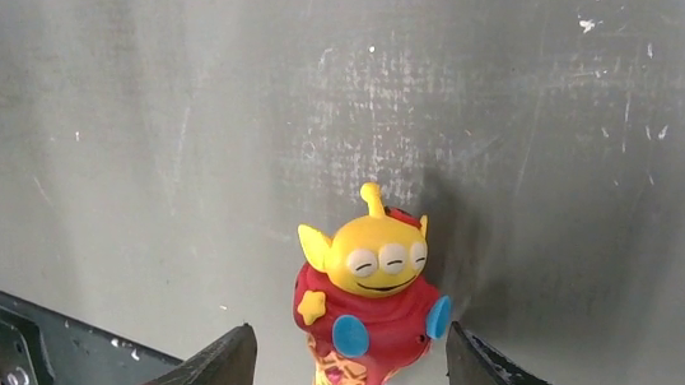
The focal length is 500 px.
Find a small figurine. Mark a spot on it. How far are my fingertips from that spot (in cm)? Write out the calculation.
Where the fingertips would meet: pixel (351, 336), depth ≈ 14.9 cm
Small figurine: pixel (371, 315), depth ≈ 12.6 cm
Forward = object depth − fingertip depth = 12.6 − 14.9 = -2.3 cm
Right of the fingertips ≈ 0.6 cm
Down from the fingertips ≈ -0.8 cm
Total distance = √(forward² + right² + down²) = √((-2.3)² + 0.6² + (-0.8)²) = 2.5 cm
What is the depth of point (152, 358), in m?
0.247
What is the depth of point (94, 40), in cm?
19.7
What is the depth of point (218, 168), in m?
0.184
